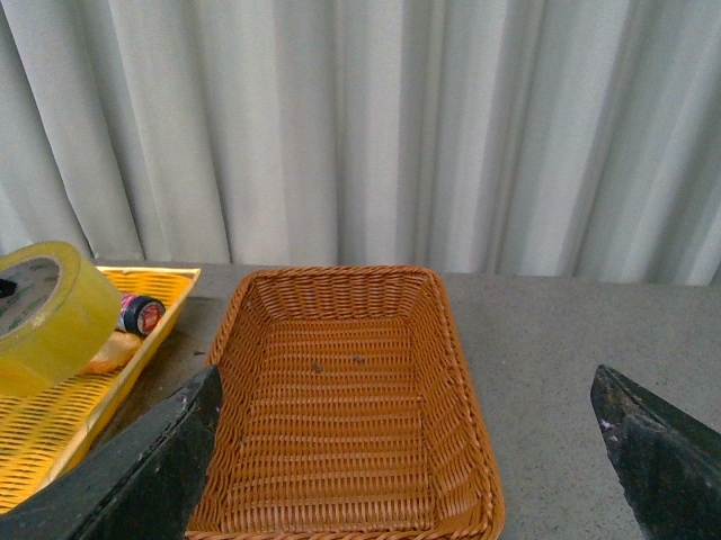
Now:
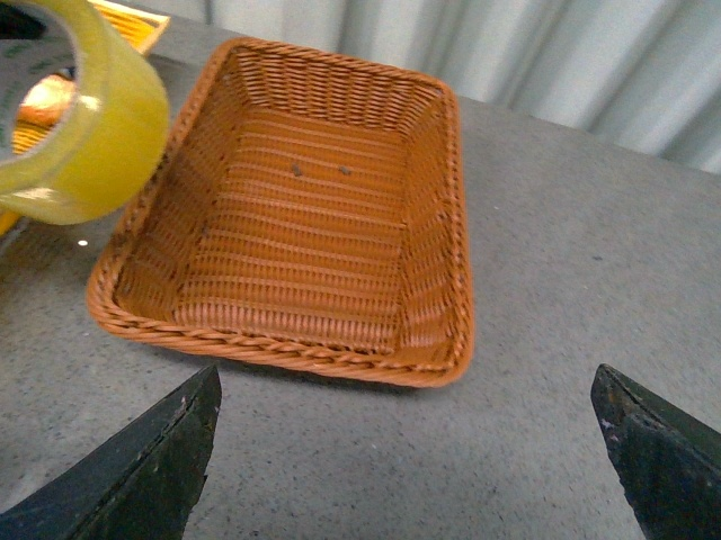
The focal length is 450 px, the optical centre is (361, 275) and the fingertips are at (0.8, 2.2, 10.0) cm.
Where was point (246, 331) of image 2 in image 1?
[288, 530]
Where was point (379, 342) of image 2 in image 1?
[417, 518]
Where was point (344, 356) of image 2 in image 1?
[381, 536]
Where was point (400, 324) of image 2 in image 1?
[435, 495]
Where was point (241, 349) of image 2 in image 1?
out of view
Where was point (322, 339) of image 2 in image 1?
[362, 525]
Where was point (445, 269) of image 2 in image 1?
[462, 431]
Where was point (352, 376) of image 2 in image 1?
out of view
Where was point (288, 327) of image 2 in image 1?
[328, 519]
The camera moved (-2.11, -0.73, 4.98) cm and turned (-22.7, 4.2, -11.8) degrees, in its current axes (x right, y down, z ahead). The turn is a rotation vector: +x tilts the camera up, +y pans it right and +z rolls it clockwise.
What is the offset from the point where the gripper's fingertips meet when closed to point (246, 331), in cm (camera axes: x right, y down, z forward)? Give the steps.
Match in image 1: (288, 530)
Lens distortion: small, but the shift is too small to rely on once the turn is undone
Depth by eye: about 31.9 cm
Right of the camera = (x - centre x) * depth / focal length = (246 - 361) * 31.9 / 450 = -8.2 cm
Down from the camera = (y - centre y) * depth / focal length = (331 - 275) * 31.9 / 450 = 4.0 cm
From the fingertips = (right, down, depth) - fingertips = (-8.2, 4.0, 31.9) - (0.8, 2.2, 10.0) = (-9.0, 1.8, 21.9) cm
Is that point where the fingertips would close? no
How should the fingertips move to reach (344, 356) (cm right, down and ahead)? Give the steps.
Match in image 1: (381, 536)
Lens distortion: small
Without the rotation = (381, 536) rotated by (22.7, -4.2, 11.8) degrees = (317, 331)
Shift in x = 317 - 344 = -27 px
Pixels from centre = 317 - 361 = -44 px
Depth = (focal length * move right - pixels from centre * move ahead) / shift = (450 * (-2.11) - (-44) * 4.98) / (-27) = (-949.5 - (-219.12)) / (-27) = -730.38 / (-27) = 27.1 cm
Right of the camera = (x - centre x) * depth / focal length = (344 - 361) * 27.1 / 450 = -1.0 cm
Down from the camera = (y - centre y) * depth / focal length = (356 - 275) * 27.1 / 450 = 4.9 cm
From the fingertips = (right, down, depth) - fingertips = (-1.0, 4.9, 27.1) - (0.8, 2.2, 10.0) = (-1.8, 2.7, 17.1) cm
Is that point where the fingertips would close? no
